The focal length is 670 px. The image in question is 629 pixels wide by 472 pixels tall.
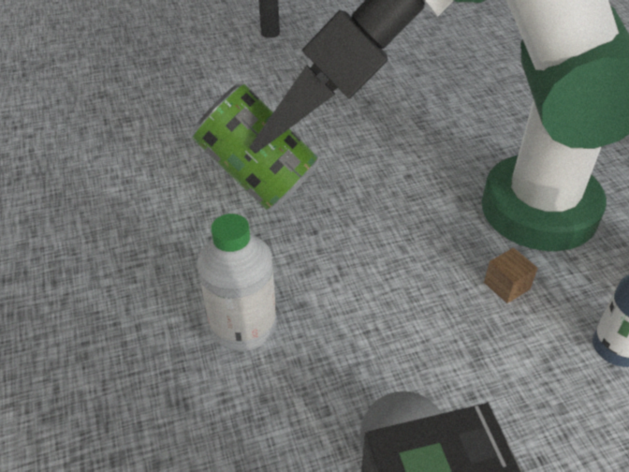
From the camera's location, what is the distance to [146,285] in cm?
64.8

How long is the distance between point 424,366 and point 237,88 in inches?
12.05

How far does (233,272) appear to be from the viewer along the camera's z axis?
52.9cm

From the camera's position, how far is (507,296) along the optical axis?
62.3cm

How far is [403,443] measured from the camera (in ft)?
0.95

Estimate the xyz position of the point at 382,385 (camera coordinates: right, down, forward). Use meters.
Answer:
(0.058, 0.127, 0.569)

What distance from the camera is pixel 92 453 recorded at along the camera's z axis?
1.734 feet

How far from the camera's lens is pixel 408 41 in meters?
0.96

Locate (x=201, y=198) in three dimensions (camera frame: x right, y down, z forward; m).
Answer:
(-0.124, -0.042, 0.734)

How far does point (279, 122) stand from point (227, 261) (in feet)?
0.49

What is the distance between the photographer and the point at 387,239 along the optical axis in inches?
27.10

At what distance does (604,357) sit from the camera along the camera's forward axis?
1.917ft

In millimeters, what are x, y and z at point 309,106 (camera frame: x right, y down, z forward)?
(-5, -115, 595)

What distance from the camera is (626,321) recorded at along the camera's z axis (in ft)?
1.79

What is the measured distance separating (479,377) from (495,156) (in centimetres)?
30.4

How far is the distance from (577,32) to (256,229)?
1.159 ft
